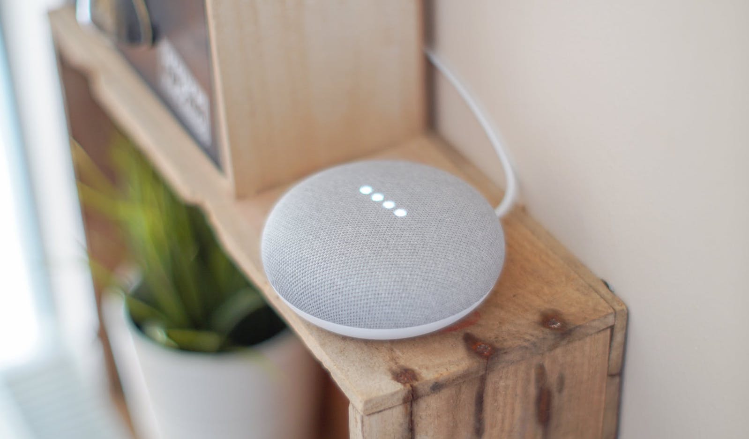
The grey fabric speaker at 383,248 has a width of 9.5 cm.
The estimated depth of the green plant at 173,261 from the camera is 64.4 cm.
Looking through the camera, the grey fabric speaker at 383,248 is about 45.4 cm away.
